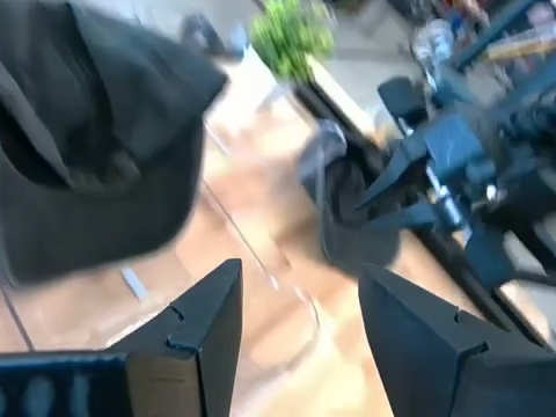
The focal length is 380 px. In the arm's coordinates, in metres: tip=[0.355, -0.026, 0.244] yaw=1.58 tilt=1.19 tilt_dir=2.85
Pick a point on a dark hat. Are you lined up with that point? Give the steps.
Dark hat: at (344, 220)
Going straight down, the gripper lands: below the image
Error right in the image: about 0.257 m
Error up in the image: about 0.295 m
Image right, in the arm's axes = (cos(yaw), sin(yaw)) = (cos(1.58), sin(1.58)) = (-0.009, 1.000)
Image up, in the arm's axes = (-sin(yaw), cos(yaw)) = (-1.000, -0.009)
Move = error right * image right + error up * image up = 0.257 * (-0.009, 1.000) + 0.295 * (-1.000, -0.009) = (-0.297, 0.254) m
Target = tip + move = (0.355, -0.026) + (-0.297, 0.254) = (0.058, 0.228) m
Length of the move = sqrt((-0.297)^2 + 0.254^2) = 0.391 m
Lined up (within 0.02 m)? 0.391 >= 0.02, so no
